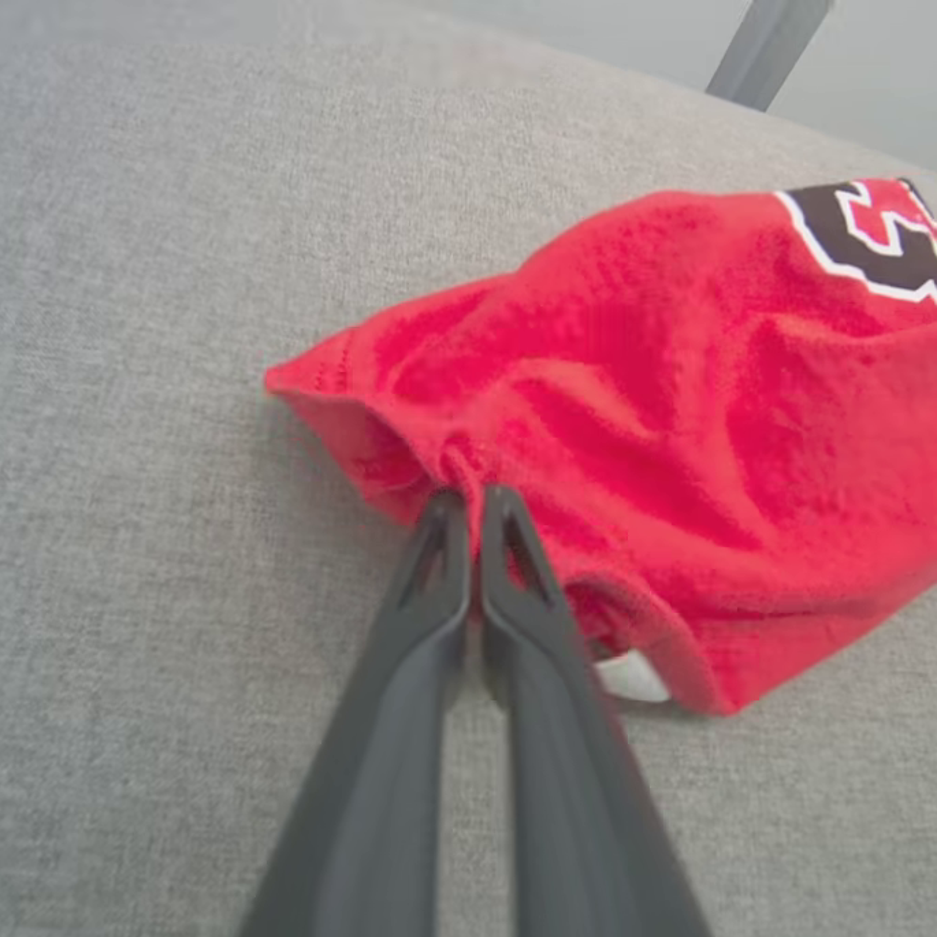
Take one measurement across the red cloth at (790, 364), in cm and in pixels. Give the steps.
Actual size: about 11.4 cm
Endpoints: (701, 194), (912, 596)
Size in pixels = sqrt((912 - 701)^2 + (596 - 194)^2) = 454 px
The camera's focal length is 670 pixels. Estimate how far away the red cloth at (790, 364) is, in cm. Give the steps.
Depth = focal length * actual size / size in pixels = 670 * 11.4 / 454 = 16.8 cm
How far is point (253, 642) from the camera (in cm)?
14.2
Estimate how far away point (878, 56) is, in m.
0.641
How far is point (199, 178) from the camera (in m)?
0.212
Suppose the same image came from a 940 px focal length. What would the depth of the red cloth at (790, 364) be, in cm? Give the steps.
Depth = focal length * actual size / size in pixels = 940 * 11.4 / 454 = 23.6 cm
